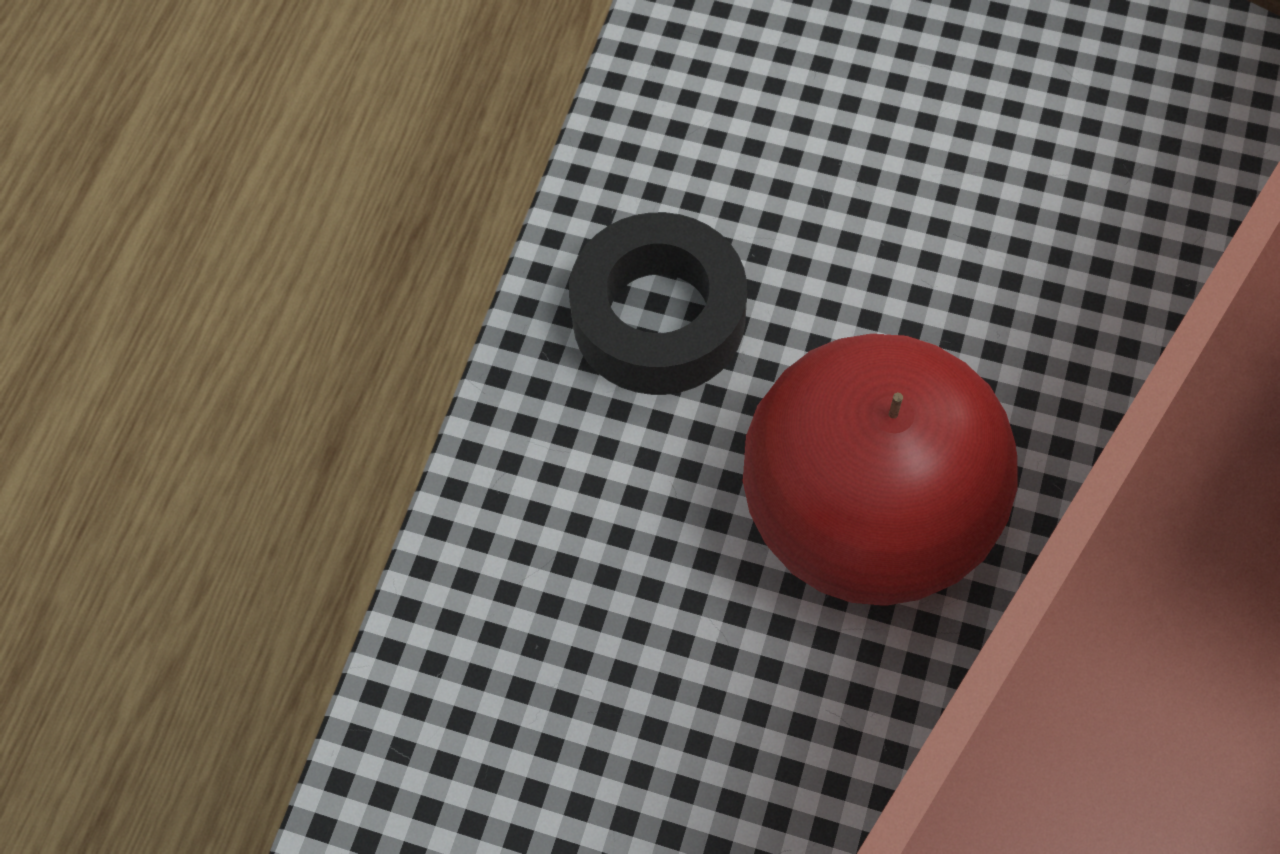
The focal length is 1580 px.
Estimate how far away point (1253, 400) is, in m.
0.486
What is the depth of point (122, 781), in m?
1.057
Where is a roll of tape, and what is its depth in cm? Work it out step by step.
Position in the image: (658, 255)
Endpoints: (658, 212), (658, 394)
Apparent span = 394 - 212 = 182 px
Real span ≈ 5.9 cm
Distance = focal length * real span / apparent span = 1580 * 5.9 / 182 = 51.2 cm
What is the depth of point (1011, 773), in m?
0.439
